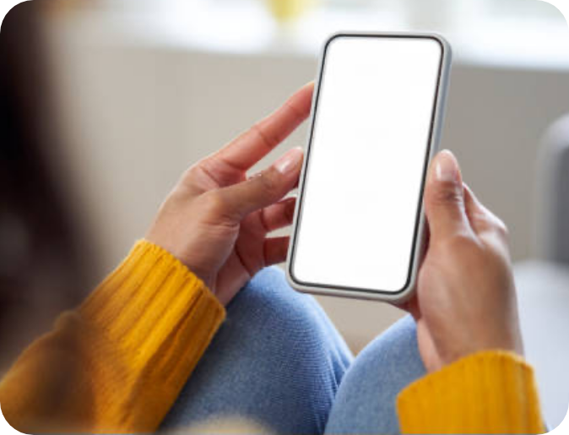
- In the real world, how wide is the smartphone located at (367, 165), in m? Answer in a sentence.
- The smartphone located at (367, 165) measures 0.067 meters across.
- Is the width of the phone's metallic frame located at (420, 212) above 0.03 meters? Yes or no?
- Yes
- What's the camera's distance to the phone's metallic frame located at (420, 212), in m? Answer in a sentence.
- The z-distance from the camera to the phone's metallic frame located at (420, 212) is 0.624 meters.
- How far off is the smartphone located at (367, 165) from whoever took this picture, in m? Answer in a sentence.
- Measured from the camera, the smartphone located at (367, 165) is 0.651 meters away.
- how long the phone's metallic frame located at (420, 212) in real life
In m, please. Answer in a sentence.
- Measured end to end, the phone's metallic frame located at (420, 212) is approximately 0.145 meters.
